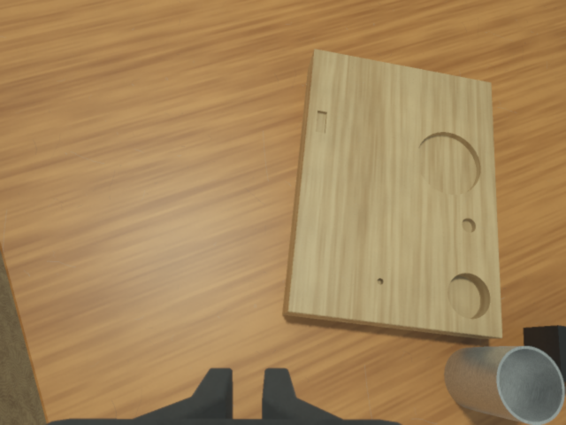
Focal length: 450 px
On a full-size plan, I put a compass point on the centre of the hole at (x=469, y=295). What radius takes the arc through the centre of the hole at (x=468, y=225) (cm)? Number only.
5.3

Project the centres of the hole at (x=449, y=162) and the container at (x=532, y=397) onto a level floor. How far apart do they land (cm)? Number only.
16.2

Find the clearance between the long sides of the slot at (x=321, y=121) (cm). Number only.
0.8

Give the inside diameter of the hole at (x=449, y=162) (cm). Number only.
5.4

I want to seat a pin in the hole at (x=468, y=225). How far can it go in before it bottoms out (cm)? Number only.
0.5

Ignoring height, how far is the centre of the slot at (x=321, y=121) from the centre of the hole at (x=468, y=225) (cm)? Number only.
13.8

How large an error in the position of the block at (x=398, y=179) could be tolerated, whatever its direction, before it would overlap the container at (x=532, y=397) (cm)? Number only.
0.7

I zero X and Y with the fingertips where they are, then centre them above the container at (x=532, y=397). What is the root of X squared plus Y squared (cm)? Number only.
18.1

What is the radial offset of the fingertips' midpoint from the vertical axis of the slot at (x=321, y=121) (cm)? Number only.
19.5

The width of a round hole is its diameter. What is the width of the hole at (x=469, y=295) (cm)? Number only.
3.3

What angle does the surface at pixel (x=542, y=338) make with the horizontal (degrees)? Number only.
90

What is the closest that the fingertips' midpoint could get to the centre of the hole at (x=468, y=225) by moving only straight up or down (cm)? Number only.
20.6

